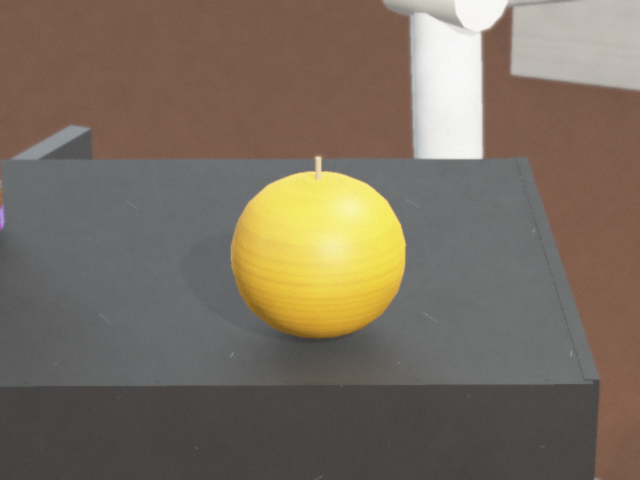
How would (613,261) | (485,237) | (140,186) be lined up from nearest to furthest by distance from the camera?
(485,237)
(140,186)
(613,261)

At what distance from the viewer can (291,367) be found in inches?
33.78

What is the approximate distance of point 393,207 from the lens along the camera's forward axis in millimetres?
1044

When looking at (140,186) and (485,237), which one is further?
(140,186)

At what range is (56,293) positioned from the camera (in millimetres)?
935

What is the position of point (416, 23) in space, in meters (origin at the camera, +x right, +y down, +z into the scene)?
(0.067, -0.150, 1.356)

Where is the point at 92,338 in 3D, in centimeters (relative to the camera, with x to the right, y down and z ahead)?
(-10.3, 4.5, 88.7)

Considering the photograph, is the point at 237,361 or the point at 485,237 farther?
the point at 485,237

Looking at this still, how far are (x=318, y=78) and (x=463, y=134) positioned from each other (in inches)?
128.95

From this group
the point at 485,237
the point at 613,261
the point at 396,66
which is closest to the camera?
the point at 485,237

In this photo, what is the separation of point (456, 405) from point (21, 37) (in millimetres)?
4248

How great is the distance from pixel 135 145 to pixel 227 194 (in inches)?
123.69

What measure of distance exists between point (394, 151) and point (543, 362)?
3290mm

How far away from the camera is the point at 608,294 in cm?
342.7

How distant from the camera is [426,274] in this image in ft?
3.140

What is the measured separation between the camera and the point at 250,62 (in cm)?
476.4

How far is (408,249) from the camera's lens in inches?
38.88

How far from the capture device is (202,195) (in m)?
1.061

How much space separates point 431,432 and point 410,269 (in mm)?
132

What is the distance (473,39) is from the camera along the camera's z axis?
135.8cm

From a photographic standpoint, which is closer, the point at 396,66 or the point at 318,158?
the point at 318,158

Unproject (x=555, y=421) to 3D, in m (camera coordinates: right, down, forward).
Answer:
(0.102, 0.079, 0.849)

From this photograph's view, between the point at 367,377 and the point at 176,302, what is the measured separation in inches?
4.74
